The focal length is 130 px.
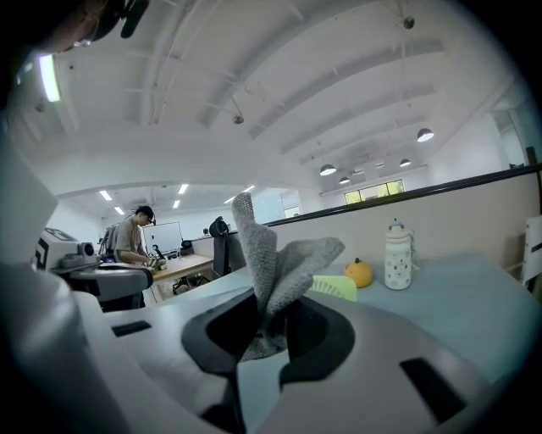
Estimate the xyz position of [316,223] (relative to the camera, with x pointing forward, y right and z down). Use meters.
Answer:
(0.585, 0.214, 0.011)

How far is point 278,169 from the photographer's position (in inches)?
160.85

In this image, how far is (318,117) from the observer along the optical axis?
294.2 cm

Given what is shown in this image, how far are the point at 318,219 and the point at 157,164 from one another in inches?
106.80

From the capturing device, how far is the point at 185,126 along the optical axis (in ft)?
6.808

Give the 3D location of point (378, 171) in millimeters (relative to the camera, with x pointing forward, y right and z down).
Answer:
(4256, 4546, -2084)

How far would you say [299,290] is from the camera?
64 millimetres

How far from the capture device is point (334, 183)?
18.199 ft

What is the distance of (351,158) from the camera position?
4.708 m

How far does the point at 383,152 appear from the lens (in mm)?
3799

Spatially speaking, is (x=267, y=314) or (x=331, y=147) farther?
(x=331, y=147)

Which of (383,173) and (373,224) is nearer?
(373,224)

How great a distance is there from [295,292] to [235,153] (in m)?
3.530

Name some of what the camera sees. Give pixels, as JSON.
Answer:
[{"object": "grey cloth", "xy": [278, 259]}]

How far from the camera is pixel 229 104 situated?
77.65 inches

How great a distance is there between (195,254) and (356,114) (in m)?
5.207

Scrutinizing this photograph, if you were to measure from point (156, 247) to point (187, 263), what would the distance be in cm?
251.2

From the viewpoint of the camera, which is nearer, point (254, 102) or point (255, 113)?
point (254, 102)
